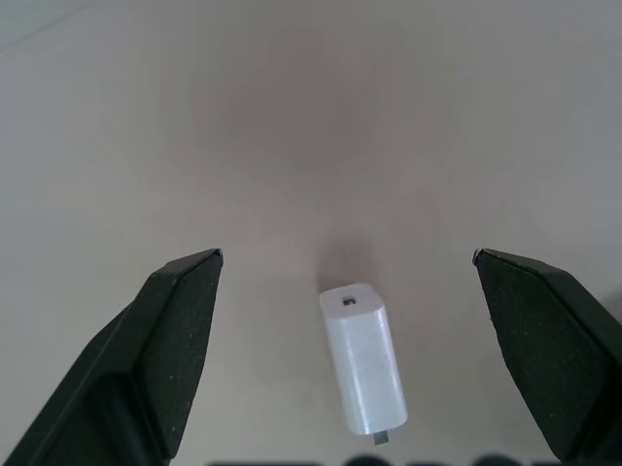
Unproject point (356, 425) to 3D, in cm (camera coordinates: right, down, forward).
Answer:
(1.7, 7.2, 14.3)

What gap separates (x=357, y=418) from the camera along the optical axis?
5.62 inches

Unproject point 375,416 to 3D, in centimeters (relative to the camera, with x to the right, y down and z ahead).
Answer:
(2.4, 6.8, 14.1)

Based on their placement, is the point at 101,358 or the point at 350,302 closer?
the point at 101,358

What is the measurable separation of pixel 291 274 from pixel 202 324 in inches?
2.77

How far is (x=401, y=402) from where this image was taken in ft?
0.47

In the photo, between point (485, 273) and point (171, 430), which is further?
point (485, 273)

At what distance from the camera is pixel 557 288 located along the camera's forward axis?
71 millimetres

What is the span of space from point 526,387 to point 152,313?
3.00 inches

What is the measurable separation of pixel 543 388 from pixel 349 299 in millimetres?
76

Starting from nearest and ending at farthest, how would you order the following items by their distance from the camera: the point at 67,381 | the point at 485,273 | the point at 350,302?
the point at 67,381, the point at 485,273, the point at 350,302

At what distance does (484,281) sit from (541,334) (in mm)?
26

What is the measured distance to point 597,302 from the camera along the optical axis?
6.8 centimetres

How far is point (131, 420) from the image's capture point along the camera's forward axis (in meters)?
0.06

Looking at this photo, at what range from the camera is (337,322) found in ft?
0.46

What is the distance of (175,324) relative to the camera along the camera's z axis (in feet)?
0.23

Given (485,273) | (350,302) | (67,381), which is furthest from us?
(350,302)

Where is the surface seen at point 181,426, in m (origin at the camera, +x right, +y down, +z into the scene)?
(-0.025, 0.037, 0.073)

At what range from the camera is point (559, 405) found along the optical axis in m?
0.07

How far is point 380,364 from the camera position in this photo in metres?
0.14

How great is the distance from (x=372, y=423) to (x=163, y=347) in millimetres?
103

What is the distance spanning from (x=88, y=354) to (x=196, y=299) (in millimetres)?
25

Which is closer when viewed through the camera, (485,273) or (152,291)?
(152,291)
